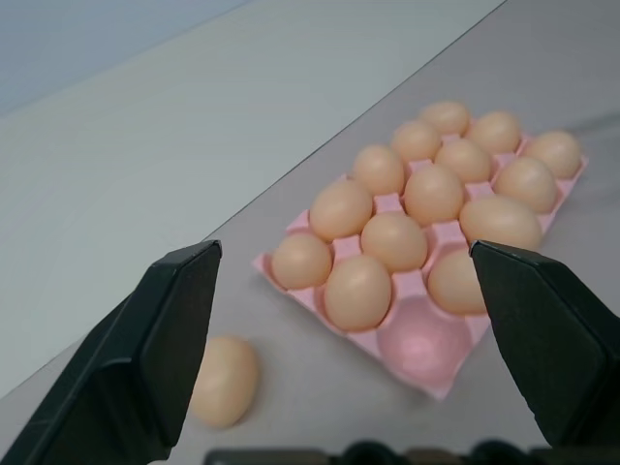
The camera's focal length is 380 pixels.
**Question:** how much further is the loose egg at 225,381 than the surface at 572,403 from the cam
Reply in plain English.
**Answer:** About 12.6 cm further away.

**Question:** Please tell me the depth of the surface at 428,162 as seen from the camera. Reply in plain English.
**Answer:** 27.9 cm.

**Question:** What depth does the camera see the surface at 46,162 at? Reply in plain English.
**Answer:** The surface at 46,162 sits about 40.0 cm away.

**Question:** the depth at the surface at 175,330? Reply in plain English.
**Answer:** Roughly 7.1 cm.

**Question:** Can you estimate how far the loose egg at 225,381 is from the surface at 572,403? Reply in plain English.
**Answer:** Looks like 16.1 cm.

**Question:** For the surface at 408,263 and the surface at 61,313, whose distance to the camera is larger? Reply in plain English.
**Answer:** The surface at 61,313 is deeper.

**Question:** How distant is the surface at 408,263 from the surface at 46,162? Reply in plain English.
**Answer:** Close to 39.2 cm.

**Question:** How far does the surface at 523,145 lie from the point of view of this shot? Reply in plain English.
**Answer:** Depth: 29.8 cm.

